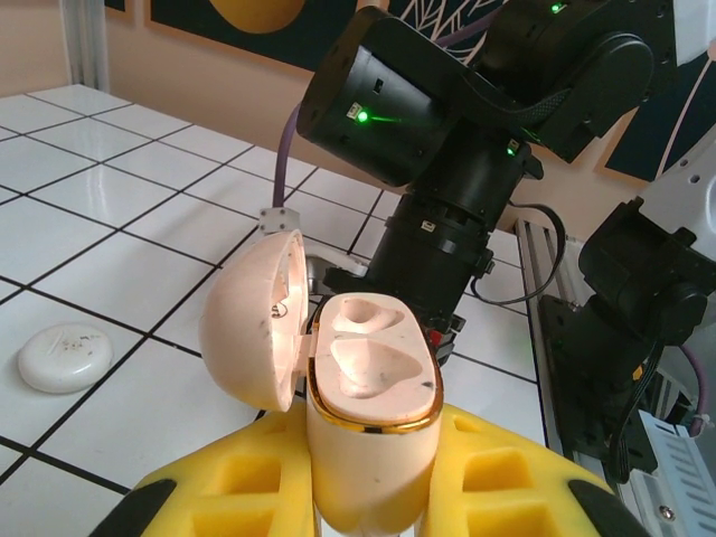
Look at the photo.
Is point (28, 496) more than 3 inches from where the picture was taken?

yes

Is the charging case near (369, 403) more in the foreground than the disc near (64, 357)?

yes

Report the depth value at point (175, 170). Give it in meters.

0.525 meters

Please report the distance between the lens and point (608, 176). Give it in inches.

24.2 inches

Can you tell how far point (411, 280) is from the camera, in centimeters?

23.6 centimeters

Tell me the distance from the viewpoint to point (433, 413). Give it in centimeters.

6.5 centimeters

